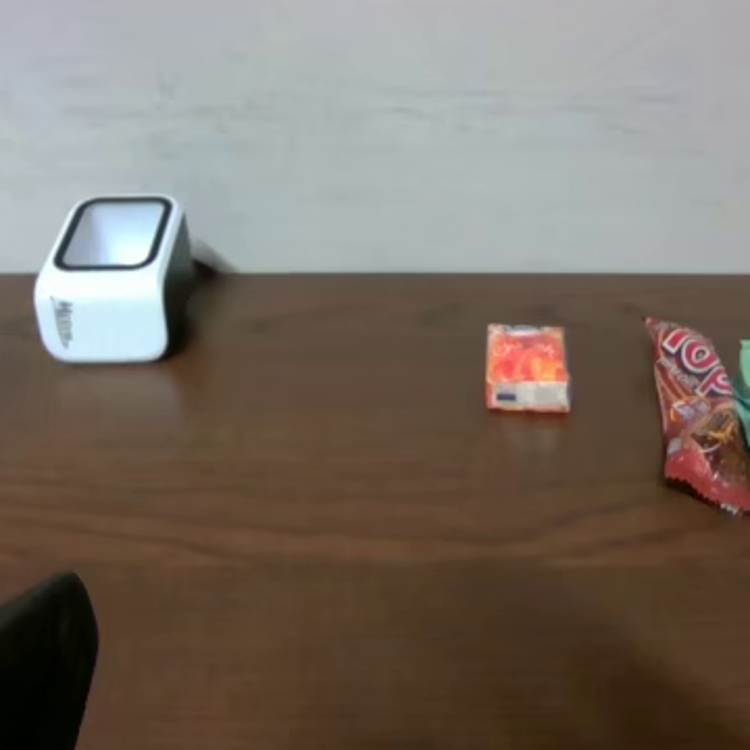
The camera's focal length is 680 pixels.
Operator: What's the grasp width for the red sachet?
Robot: 43 mm.
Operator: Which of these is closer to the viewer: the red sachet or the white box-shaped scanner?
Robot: The red sachet.
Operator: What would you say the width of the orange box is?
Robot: 51 mm.
